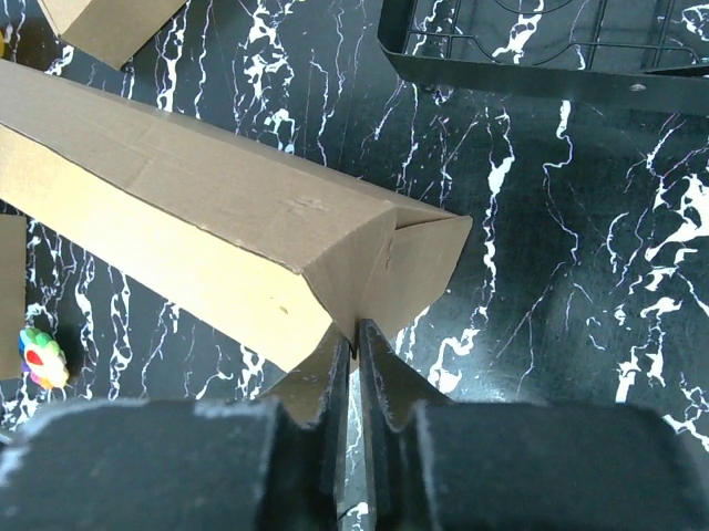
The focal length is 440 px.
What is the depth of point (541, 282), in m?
0.302
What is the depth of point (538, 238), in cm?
30.2
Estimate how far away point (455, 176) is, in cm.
32.3
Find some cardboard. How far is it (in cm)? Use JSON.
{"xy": [277, 248], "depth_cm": 14.0}
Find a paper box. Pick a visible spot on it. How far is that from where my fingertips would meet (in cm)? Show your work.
Where the fingertips would meet: pixel (353, 326), depth ≈ 14.9 cm
Paper box: pixel (13, 226), depth ≈ 48.1 cm
Forward = object depth - fingertip depth = 48.1 - 14.9 = 33.2 cm
Right of the fingertips ≈ -38.5 cm
Down from the fingertips ≈ -6.9 cm
Distance = sqrt(forward^2 + right^2 + down^2) = sqrt(33.2^2 + (-38.5)^2 + (-6.9)^2) = 51.3 cm
